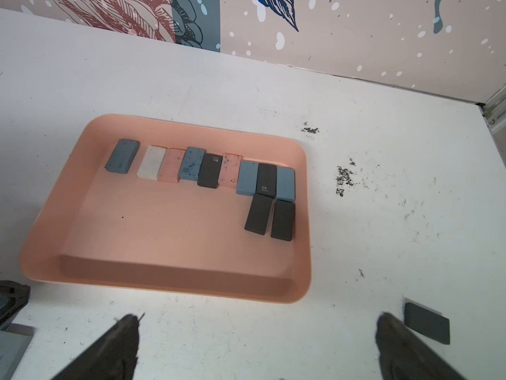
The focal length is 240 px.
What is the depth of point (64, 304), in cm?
23.4
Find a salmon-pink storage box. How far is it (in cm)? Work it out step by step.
Pixel: (159, 230)
Endpoints: (163, 290), (178, 123)
Size in pixels = √((178 − 163)² + (290 − 123)²) = 168 px
Actual size ≈ 18.7 cm
Distance from the camera = focal length × actual size / size in pixels = 240 × 18.7 / 168 = 26.7 cm
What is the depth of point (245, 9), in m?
0.416
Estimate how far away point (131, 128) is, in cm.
31.0
